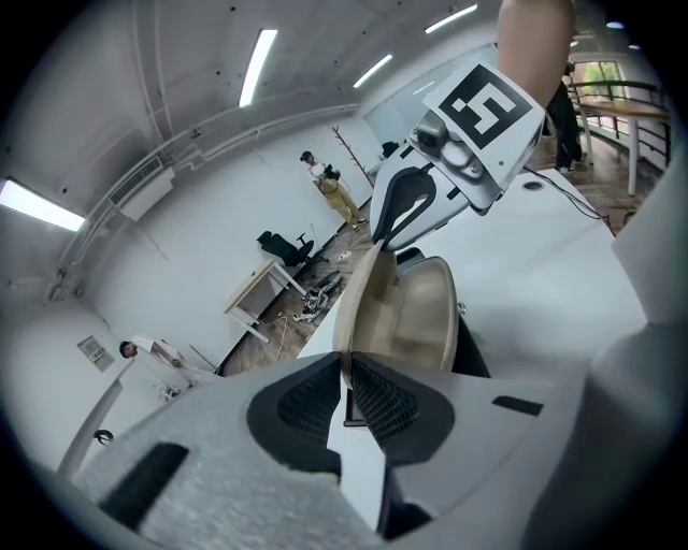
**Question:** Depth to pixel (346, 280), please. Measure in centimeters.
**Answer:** 211.1 centimeters

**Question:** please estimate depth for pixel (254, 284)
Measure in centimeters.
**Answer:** 207.9 centimeters

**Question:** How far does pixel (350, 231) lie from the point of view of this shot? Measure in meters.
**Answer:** 3.490 meters

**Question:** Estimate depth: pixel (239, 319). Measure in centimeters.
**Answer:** 185.9 centimeters

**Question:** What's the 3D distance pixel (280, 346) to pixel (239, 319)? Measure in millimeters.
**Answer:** 645 millimeters

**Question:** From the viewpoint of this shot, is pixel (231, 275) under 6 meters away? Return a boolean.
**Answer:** true

